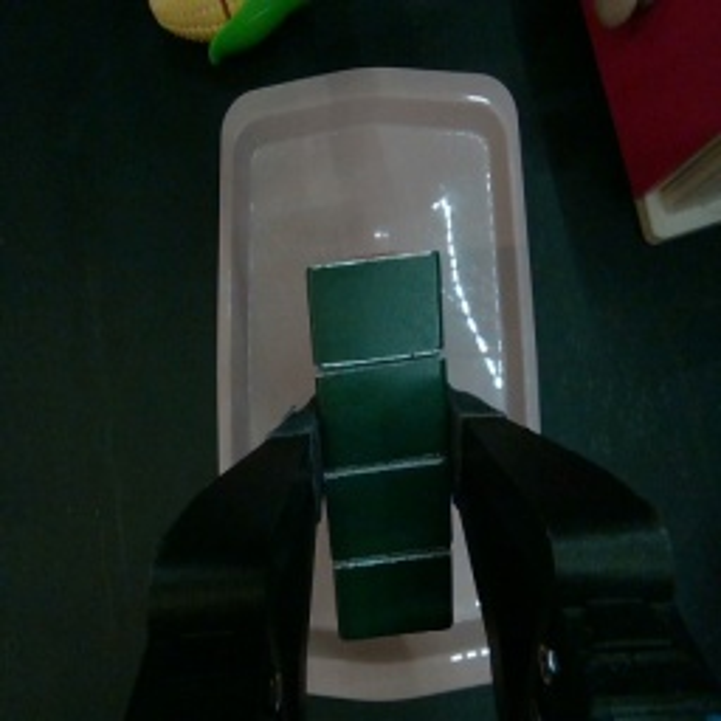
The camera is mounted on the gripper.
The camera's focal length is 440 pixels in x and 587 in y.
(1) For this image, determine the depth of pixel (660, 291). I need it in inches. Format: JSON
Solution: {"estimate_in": 8.8}
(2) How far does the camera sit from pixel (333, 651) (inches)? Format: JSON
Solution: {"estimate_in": 7.8}
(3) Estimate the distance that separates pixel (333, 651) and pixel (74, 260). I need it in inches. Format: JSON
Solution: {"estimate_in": 7.7}
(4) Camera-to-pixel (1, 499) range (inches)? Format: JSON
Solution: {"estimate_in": 8.3}
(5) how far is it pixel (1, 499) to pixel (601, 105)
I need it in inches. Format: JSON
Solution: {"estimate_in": 13.4}
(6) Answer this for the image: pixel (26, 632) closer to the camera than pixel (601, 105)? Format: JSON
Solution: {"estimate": true}
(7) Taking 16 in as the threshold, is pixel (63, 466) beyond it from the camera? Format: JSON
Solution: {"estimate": false}
